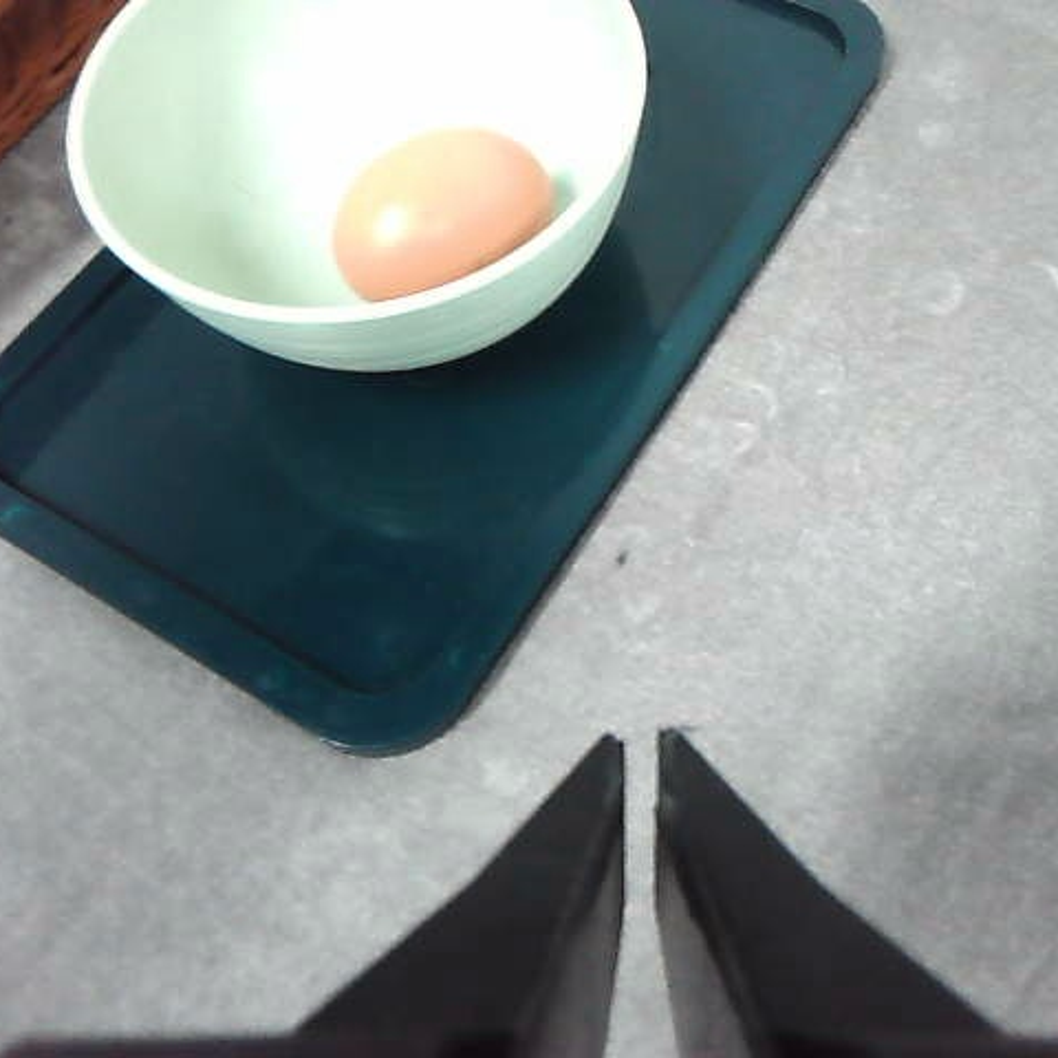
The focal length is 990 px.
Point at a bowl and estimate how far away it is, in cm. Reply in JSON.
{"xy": [225, 126], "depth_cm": 26.3}
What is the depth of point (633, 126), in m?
0.223
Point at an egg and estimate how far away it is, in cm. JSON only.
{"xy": [446, 203], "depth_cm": 24.2}
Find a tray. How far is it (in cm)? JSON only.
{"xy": [342, 538], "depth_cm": 25.1}
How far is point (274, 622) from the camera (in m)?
0.242
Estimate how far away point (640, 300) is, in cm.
27.5
